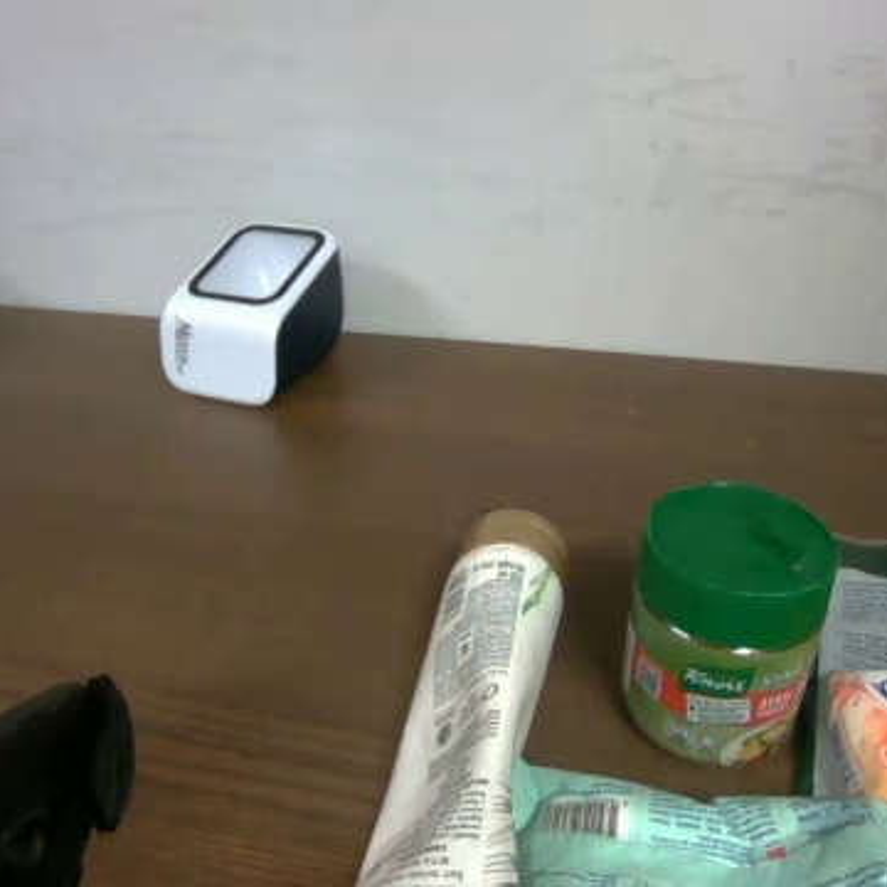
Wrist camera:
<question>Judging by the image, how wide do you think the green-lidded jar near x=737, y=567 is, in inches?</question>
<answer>Somewhere near 2.5 in.</answer>
